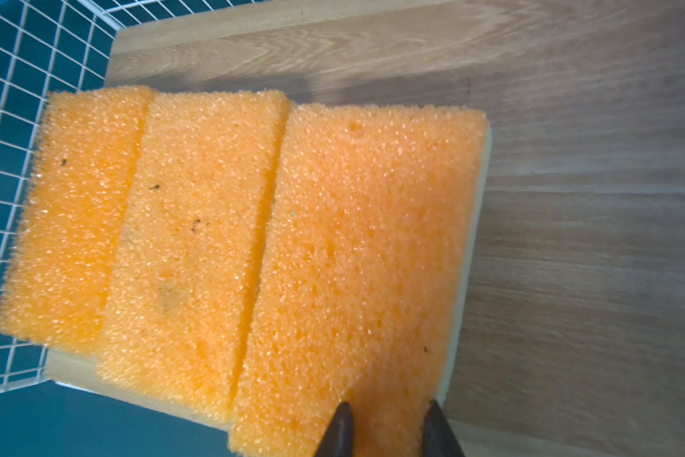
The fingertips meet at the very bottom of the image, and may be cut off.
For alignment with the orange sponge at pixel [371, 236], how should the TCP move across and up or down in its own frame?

0.3 cm left, 4.8 cm up

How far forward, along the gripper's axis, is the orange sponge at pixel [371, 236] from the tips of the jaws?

2.7 cm

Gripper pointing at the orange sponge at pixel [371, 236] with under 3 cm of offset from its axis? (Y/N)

N

